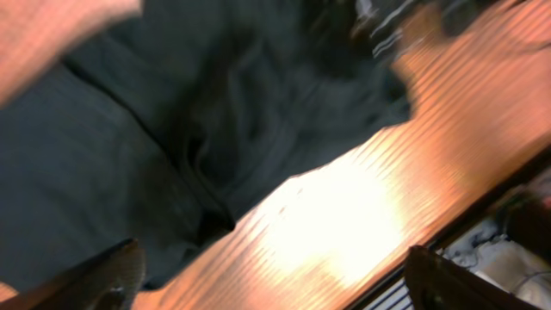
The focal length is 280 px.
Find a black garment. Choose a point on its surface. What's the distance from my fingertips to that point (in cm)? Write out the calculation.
Where the fingertips would meet: at (274, 254), depth ≈ 9.5 cm
Black garment: at (213, 98), depth ≈ 25.2 cm
Ahead = object depth − fingertip depth = 25.2 − 9.5 = 15.7 cm
Right of the fingertips ≈ -5.7 cm
Down from the fingertips ≈ -8.5 cm
Distance = √(ahead² + right² + down²) = √(15.7² + (-5.7)² + (-8.5)²) = 18.7 cm
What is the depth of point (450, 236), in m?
0.36
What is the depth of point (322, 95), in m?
0.28
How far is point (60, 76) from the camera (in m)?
0.22
